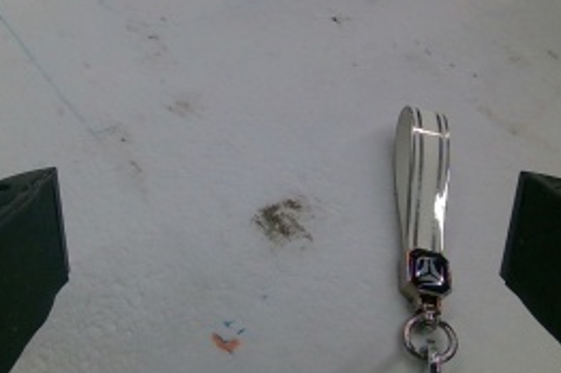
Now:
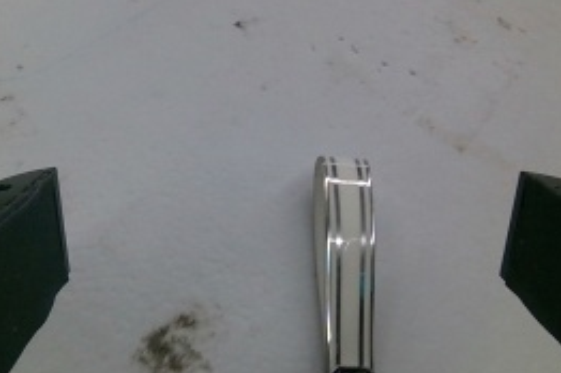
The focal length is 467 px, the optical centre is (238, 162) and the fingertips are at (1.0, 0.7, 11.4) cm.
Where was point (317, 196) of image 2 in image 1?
[400, 141]
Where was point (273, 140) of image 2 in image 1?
[362, 100]
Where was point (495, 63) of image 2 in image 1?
[544, 80]
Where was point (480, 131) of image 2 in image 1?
[531, 124]
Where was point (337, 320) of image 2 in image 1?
[415, 222]
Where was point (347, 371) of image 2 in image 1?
[423, 253]
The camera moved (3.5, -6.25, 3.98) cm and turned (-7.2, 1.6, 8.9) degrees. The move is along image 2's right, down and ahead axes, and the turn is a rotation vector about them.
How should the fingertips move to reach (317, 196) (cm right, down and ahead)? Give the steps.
Match in image 1: (400, 141)
Lens distortion: small
Corrected for the turn = (400, 141) rotated by (7.2, -1.6, -8.9) degrees = (378, 58)
Disparity in y = 58 - 196 = -138 px
Pixels from centre = 58 - 162 = -104 px
Depth = (focal length * move down - pixels from centre * move ahead) / disparity = (467 * (-6.25) - (-104) * 3.98) / (-138) = (-2918.75 - (-413.92)) / (-138) = -2504.83 / (-138) = 18.2 cm
Right of the camera = (x - centre x) * depth / focal length = (317 - 238) * 18.2 / 467 = 3.1 cm
Down from the camera = (y - centre y) * depth / focal length = (196 - 162) * 18.2 / 467 = 1.3 cm
From the fingertips = (right, down, depth) - fingertips = (3.1, 1.3, 18.2) - (1.0, 0.7, 11.4) = (2.1, 0.6, 6.8) cm
Between the fingers? no
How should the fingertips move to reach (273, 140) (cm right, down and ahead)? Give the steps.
Match in image 1: (362, 100)
Lens distortion: small
Corrected for the turn = (362, 100) rotated by (7.2, -1.6, -8.9) degrees = (335, 22)
Disparity in y = 22 - 140 = -118 px
Pixels from centre = 22 - 162 = -140 px
Depth = (focal length * move down - pixels from centre * move ahead) / disparity = (467 * (-6.25) - (-140) * 3.98) / (-118) = (-2918.75 - (-557.2)) / (-118) = -2361.55 / (-118) = 20.0 cm
Right of the camera = (x - centre x) * depth / focal length = (273 - 238) * 20.0 / 467 = 1.5 cm
Down from the camera = (y - centre y) * depth / focal length = (140 - 162) * 20.0 / 467 = -0.9 cm
From the fingertips = (right, down, depth) - fingertips = (1.5, -0.9, 20.0) - (1.0, 0.7, 11.4) = (0.5, -1.6, 8.6) cm
Between the fingers? no
